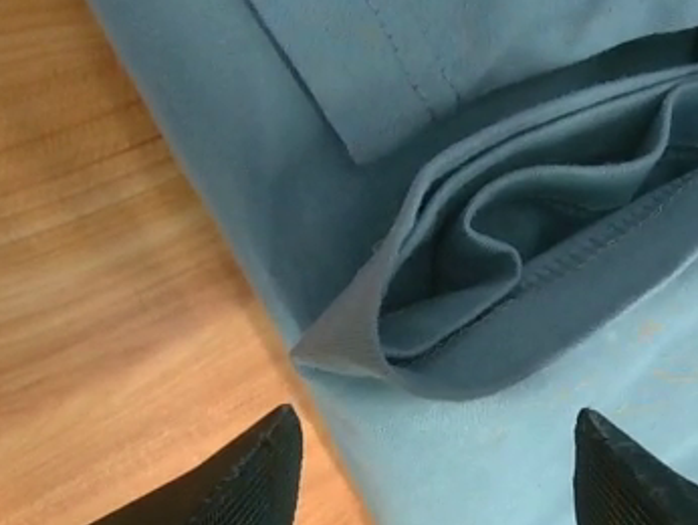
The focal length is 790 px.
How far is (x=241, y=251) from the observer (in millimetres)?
156

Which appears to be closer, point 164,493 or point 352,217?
point 164,493

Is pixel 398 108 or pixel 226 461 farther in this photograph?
pixel 398 108

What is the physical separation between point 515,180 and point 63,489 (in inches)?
4.69

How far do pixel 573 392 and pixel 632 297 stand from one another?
0.147ft

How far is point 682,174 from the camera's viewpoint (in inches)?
6.52

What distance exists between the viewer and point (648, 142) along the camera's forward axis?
0.16 meters

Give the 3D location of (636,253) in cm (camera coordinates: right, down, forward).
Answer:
(5.9, -0.2, 15.5)

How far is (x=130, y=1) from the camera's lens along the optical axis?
129 mm

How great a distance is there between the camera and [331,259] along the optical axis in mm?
162

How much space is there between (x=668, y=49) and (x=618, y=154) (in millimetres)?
25

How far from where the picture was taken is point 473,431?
186mm

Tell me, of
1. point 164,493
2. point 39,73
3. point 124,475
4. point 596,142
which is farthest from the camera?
point 124,475

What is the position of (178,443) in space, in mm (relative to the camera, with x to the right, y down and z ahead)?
(-39, 42, 184)

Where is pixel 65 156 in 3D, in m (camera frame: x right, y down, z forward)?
(-0.048, -0.018, 0.142)

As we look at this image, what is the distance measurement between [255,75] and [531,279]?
6.5 cm

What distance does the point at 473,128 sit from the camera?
0.15 m

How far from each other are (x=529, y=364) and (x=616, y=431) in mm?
22

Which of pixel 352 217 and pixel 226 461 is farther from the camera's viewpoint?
pixel 352 217

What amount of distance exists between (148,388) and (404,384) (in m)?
0.06

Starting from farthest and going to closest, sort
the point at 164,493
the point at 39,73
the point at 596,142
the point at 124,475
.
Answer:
the point at 124,475
the point at 596,142
the point at 39,73
the point at 164,493

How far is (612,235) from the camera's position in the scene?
15.8cm

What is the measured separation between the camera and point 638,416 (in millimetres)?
209
